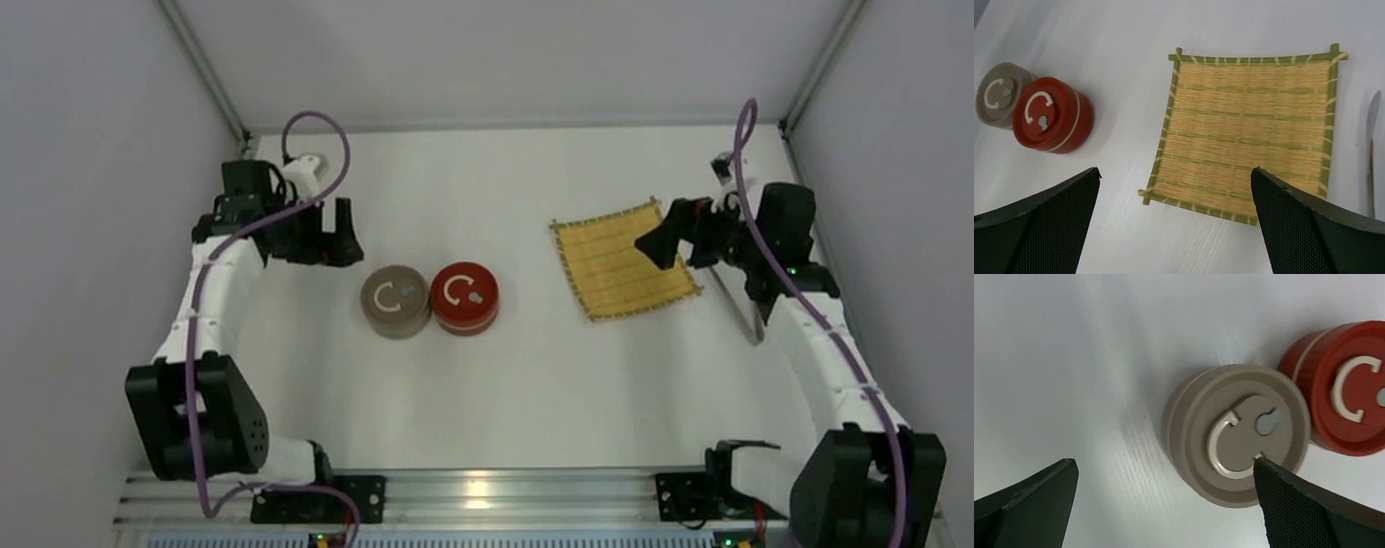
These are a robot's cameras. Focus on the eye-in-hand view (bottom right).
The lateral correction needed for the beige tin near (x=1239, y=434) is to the right.
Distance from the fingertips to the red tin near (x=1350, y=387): 196 mm.
